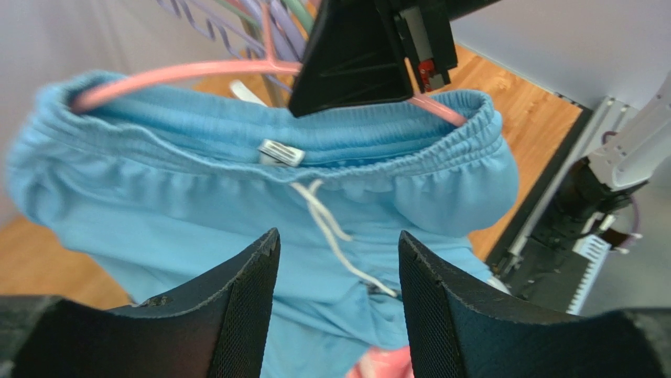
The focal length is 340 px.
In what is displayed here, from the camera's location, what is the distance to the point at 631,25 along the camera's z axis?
1.988ft

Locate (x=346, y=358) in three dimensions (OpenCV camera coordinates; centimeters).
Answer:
(0.7, 19.0, 38.8)

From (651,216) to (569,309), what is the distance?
0.847 feet

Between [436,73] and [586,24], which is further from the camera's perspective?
[586,24]

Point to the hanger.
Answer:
[181,73]

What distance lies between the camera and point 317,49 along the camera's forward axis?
6.84 inches

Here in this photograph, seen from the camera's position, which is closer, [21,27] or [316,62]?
[316,62]

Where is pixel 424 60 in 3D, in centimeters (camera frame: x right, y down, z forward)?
(4.2, -6.5, 16.7)

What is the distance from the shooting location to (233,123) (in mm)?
245

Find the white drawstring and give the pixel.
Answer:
(326, 221)

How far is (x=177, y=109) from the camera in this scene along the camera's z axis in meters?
0.241

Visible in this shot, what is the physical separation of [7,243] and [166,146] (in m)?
0.612

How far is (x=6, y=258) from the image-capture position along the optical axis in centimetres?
58.5

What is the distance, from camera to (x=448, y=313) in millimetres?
77

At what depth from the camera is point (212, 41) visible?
748 millimetres

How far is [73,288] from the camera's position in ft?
1.845

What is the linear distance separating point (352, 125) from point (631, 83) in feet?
2.406

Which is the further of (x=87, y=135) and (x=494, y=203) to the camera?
(x=494, y=203)

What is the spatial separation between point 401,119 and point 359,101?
50 millimetres
